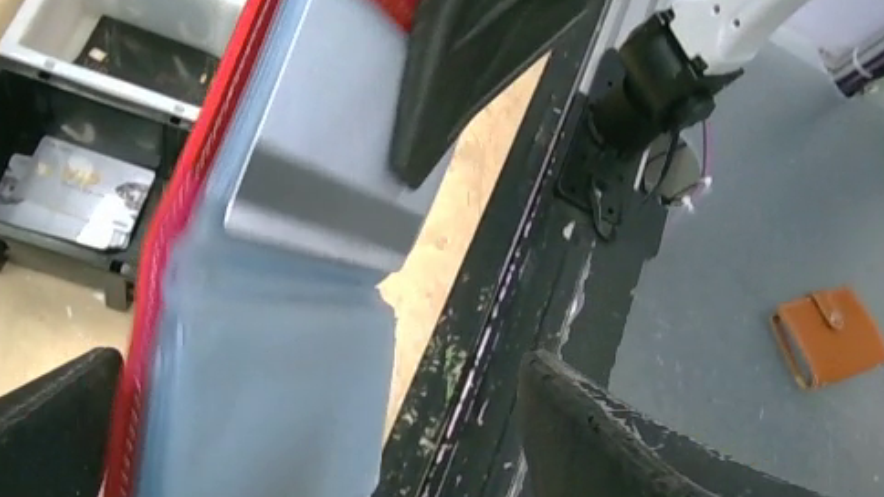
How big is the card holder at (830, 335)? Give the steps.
Physical size: about 8.1 cm
Opposite edges: (811, 292), (847, 378)
Apparent size = sqrt((847 - 811)^2 + (378 - 292)^2) = 93 px
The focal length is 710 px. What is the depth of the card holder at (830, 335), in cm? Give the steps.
Depth = focal length * physical size / apparent size = 710 * 8.1 / 93 = 61.8 cm
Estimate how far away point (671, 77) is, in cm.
56.1
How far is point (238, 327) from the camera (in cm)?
15.0
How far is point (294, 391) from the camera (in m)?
0.17
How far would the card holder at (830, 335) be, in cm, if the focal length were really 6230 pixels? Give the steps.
Depth = focal length * physical size / apparent size = 6230 * 8.1 / 93 = 542.6 cm
